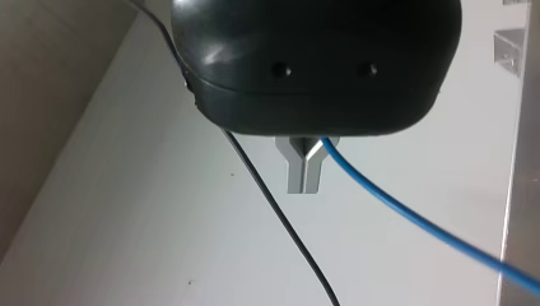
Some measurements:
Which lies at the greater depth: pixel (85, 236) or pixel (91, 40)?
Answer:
Pixel (91, 40), it's more distant.
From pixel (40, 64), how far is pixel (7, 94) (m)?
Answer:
Looks like 0.23m.
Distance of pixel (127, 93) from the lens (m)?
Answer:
That's 2.01m.
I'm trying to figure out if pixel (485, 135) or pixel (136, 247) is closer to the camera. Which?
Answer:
pixel (485, 135)
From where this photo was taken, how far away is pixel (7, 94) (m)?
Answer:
About 1.93m from the camera.
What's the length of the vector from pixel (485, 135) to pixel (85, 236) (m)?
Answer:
I'd say 1.52m.
